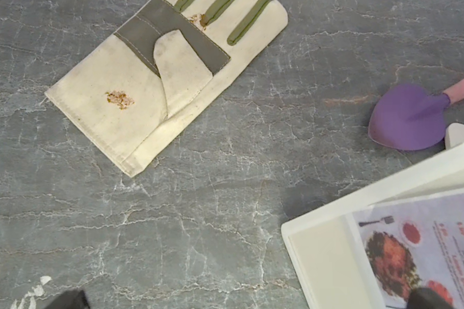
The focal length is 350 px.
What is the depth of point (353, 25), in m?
0.43
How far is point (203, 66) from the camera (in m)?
0.39
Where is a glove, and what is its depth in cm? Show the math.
Pixel: (147, 82)
Opposite edges: (132, 16), (214, 99)
Size in the image = √((214 - 132)² + (99 - 16)²) = 117 px
Actual size ≈ 13.2 cm
Depth = focal length · actual size / size in the image = 350 · 13.2 / 117 = 39.5 cm
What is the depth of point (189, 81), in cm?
37.9
